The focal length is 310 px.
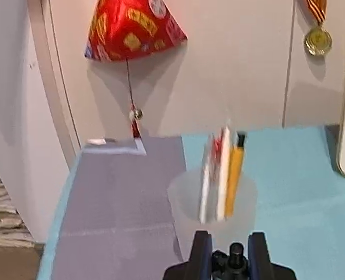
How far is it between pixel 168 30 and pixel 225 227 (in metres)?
0.425

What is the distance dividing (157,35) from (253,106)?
29.9 centimetres

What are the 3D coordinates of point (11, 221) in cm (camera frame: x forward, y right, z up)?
(95.2, -58.5, -26.7)

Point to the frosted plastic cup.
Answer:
(211, 205)

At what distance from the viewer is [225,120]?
728 mm

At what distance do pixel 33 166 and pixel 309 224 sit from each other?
669mm

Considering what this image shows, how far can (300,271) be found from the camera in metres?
0.268

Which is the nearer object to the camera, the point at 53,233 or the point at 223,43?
the point at 53,233

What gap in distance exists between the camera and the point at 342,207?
331 millimetres

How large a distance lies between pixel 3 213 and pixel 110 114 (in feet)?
1.947

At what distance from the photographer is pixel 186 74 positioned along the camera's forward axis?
2.190 feet

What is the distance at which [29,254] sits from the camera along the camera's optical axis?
957 mm

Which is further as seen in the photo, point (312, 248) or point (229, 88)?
point (229, 88)

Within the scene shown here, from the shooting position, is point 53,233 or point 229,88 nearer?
point 53,233

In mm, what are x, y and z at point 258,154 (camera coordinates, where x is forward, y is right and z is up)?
(444, 128, -21)

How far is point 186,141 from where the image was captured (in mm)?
493

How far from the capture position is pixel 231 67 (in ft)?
2.150

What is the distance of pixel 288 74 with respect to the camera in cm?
65.7
